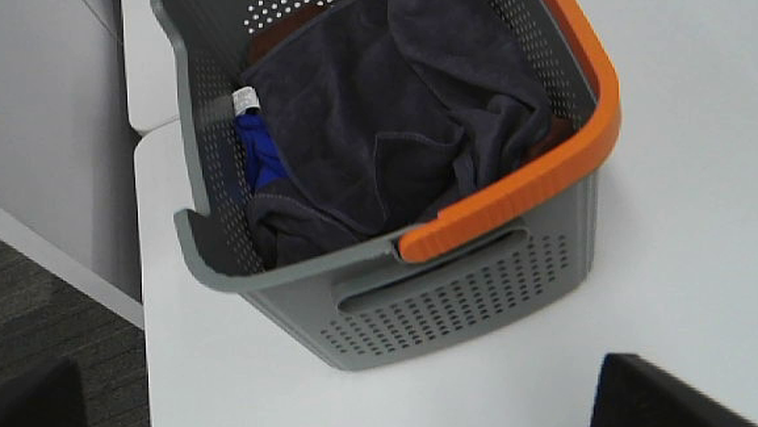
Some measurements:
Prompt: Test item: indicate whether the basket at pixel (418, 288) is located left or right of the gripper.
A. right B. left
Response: A.

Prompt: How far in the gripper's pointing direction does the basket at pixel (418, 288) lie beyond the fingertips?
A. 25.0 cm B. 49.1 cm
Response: A.

